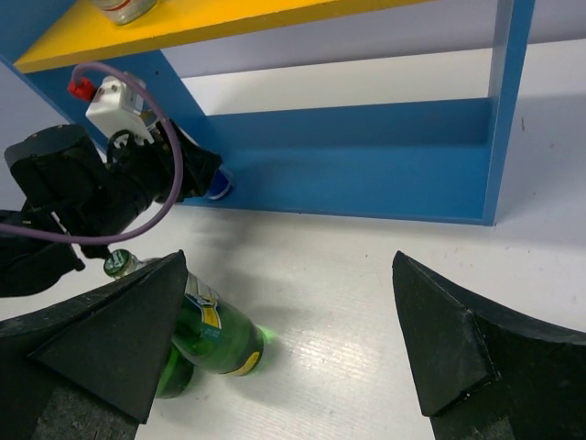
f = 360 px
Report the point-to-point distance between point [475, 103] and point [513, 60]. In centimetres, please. About 27.6 centimeters
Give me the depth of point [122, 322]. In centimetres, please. About 9.8 centimeters
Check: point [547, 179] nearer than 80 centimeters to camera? Yep
